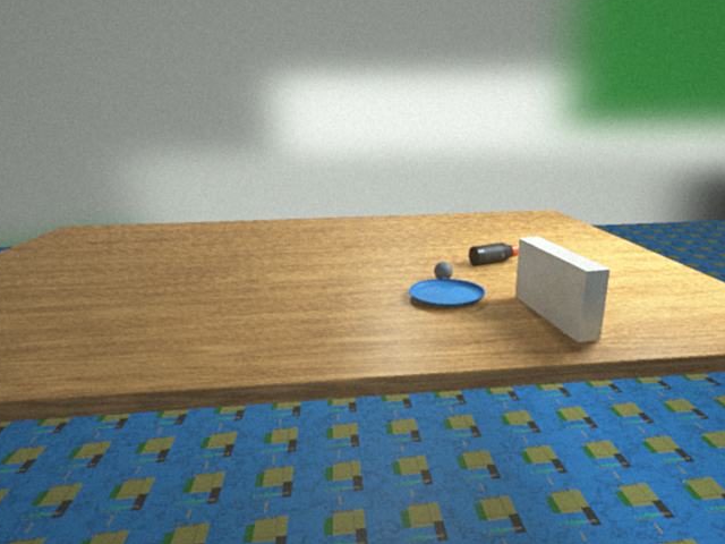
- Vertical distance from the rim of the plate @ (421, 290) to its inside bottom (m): 0.010
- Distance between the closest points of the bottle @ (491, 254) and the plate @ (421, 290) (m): 0.129
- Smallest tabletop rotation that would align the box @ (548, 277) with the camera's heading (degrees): 9
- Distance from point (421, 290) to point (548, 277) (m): 0.253
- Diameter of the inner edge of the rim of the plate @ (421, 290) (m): 0.138
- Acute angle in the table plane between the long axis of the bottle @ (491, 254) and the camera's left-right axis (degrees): 21
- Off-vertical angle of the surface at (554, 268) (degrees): 0
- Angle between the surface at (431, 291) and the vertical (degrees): 89
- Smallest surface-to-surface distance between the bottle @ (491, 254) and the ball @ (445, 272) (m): 0.098
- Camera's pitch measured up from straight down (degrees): 73
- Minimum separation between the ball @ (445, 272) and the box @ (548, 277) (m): 0.143
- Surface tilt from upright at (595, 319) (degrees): 0
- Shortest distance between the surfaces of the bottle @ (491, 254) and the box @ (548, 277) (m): 0.186
